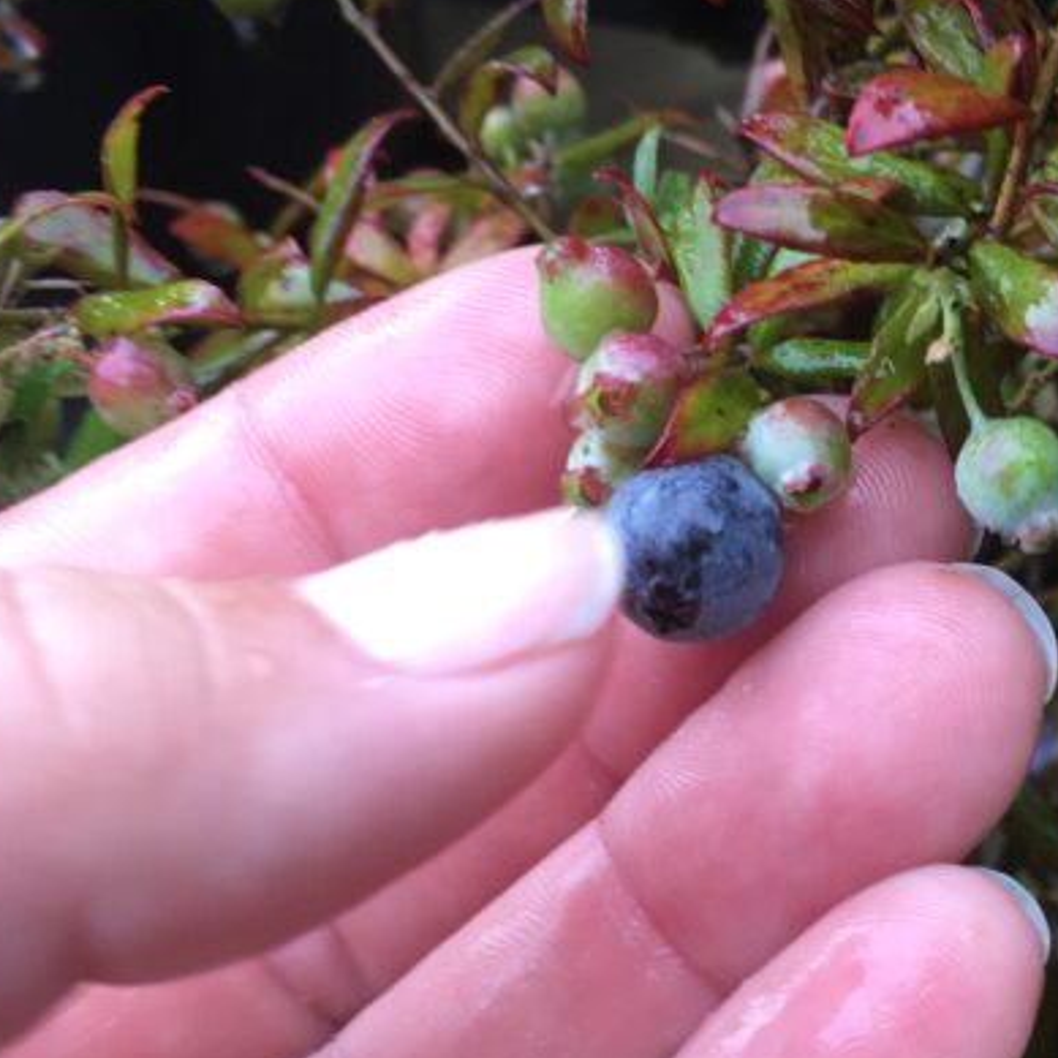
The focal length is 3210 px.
Q1. Which one is closer up, the point at (757, 662) or the point at (14, 605)?
A1. the point at (14, 605)

Q2. What's the camera depth reading for the ripe blueberry? Don't use digits.
A2. twenty-three centimetres

Q3. The point at (640, 983) closer than 63 centimetres to the lens? Write 1 for yes and 0 for no.
A3. 1

Q4. how far away is the point at (308, 839) from the camera in this shot
Don't use digits.
A4. twenty-two centimetres

